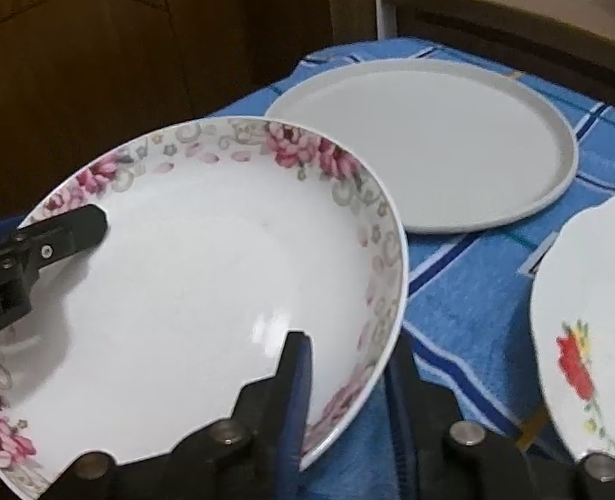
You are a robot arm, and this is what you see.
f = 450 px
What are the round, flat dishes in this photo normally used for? They are normally used for serving or eating food.
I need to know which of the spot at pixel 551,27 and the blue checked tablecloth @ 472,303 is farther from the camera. The spot at pixel 551,27
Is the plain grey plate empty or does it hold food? It is empty.
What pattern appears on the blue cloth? Crossing stripes forming a check.
